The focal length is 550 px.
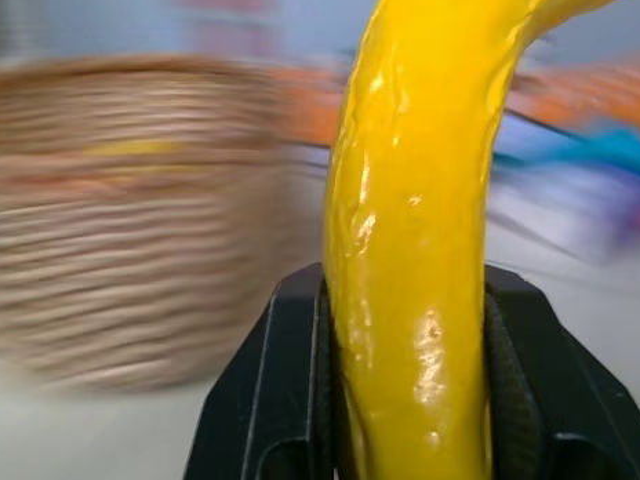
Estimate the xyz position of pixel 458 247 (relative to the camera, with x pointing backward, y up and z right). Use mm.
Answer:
(-66, -1, 17)

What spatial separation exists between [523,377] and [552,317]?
0.49 inches

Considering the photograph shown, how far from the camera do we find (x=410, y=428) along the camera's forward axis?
61 millimetres

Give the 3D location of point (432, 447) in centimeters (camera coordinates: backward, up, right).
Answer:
(-6.1, -2.4, 1.3)

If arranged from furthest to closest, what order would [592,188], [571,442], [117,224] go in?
[592,188]
[117,224]
[571,442]

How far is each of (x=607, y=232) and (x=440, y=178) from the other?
324 millimetres

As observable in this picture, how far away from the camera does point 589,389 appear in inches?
2.26

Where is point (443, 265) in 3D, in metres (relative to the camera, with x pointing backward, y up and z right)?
(-0.065, -0.003, 0.015)

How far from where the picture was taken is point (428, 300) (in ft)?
0.210

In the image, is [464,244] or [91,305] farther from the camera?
[91,305]

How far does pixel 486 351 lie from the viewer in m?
0.067

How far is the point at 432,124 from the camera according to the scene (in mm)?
69

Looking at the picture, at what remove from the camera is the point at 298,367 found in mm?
62

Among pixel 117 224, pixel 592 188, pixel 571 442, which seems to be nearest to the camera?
pixel 571 442

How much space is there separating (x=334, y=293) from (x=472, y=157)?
0.025 meters

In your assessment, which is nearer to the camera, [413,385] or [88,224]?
[413,385]

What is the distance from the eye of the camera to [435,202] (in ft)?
0.218

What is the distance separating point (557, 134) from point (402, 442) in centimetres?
36.7

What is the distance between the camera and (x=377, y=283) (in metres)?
0.065

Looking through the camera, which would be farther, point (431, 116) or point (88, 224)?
point (88, 224)

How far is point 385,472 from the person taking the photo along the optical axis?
0.202 ft

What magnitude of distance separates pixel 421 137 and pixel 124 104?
0.313 m

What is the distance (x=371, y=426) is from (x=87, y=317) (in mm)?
178
